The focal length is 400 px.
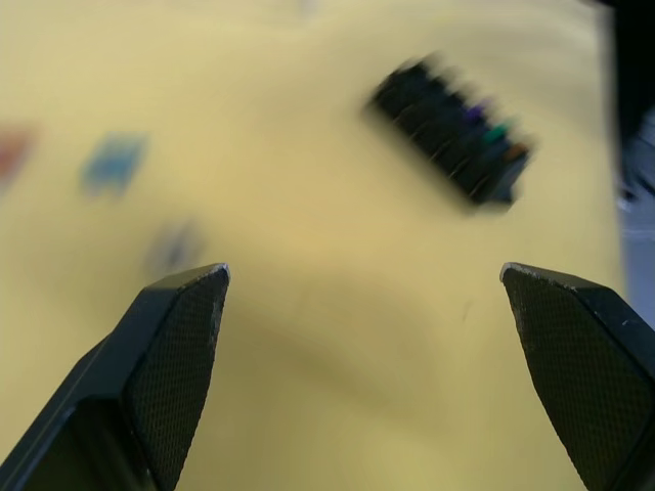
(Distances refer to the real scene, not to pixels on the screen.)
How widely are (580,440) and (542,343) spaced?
0.063 ft

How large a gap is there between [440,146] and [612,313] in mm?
171

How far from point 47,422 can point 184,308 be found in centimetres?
2.7

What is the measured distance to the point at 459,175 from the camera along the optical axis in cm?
22.2

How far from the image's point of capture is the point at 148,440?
6.1 cm

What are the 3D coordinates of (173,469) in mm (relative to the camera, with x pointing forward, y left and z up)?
(69, 27, -39)

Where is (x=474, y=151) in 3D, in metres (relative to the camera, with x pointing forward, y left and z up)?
(0.219, -0.081, 0.052)

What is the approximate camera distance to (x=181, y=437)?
0.236 feet

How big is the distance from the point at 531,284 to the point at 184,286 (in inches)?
2.96

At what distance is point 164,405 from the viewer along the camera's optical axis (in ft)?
0.22

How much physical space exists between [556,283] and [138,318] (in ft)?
0.26

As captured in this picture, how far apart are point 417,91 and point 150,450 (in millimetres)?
225

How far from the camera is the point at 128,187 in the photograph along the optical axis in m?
0.19

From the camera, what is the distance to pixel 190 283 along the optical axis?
0.08 metres

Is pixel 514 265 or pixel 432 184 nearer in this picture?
pixel 514 265

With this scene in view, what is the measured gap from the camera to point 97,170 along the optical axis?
19.0cm

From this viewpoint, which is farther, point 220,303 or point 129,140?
point 129,140

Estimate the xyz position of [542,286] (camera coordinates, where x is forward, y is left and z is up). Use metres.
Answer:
(0.086, -0.046, -0.009)

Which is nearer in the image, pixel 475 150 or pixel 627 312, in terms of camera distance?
pixel 627 312

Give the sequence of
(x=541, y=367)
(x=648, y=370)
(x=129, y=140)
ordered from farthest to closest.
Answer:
(x=129, y=140) → (x=541, y=367) → (x=648, y=370)

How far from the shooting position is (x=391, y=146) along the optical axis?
23.7 cm

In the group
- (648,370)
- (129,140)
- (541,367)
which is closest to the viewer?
(648,370)

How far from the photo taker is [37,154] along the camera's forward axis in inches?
7.44
